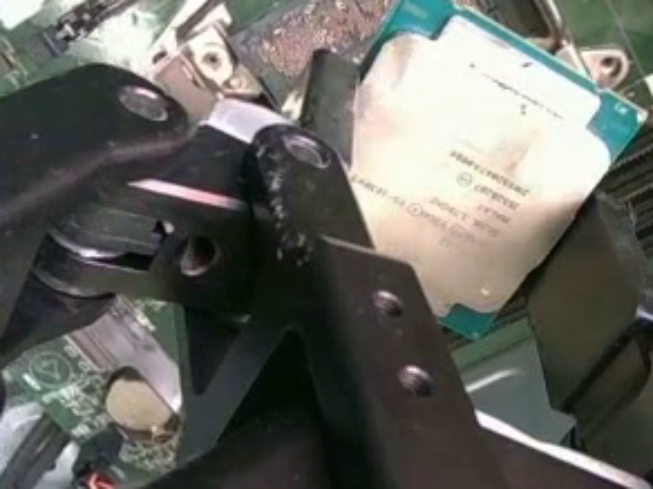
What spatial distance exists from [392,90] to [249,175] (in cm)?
3.7

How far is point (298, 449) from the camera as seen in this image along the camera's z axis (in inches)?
3.08

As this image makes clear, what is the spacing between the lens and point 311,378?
9.1 cm

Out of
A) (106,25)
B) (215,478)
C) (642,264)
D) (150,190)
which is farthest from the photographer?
(106,25)

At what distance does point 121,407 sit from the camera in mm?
267

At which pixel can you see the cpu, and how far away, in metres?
(484,164), 0.145 metres

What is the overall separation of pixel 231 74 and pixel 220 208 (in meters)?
0.114

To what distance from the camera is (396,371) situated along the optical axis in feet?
0.265

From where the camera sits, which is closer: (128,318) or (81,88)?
(81,88)

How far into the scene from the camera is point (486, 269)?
156 mm

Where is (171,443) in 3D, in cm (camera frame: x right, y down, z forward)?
(-4.8, 6.1, 28.1)

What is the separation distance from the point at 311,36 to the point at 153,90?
10.7cm

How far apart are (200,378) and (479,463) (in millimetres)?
44

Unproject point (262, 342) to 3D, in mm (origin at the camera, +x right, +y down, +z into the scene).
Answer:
(-7, 11, 97)

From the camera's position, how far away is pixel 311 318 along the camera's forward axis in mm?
87

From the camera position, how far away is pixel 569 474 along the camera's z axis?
0.296 ft

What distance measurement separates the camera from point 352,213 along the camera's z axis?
0.107 metres

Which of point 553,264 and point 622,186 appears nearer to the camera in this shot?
point 553,264
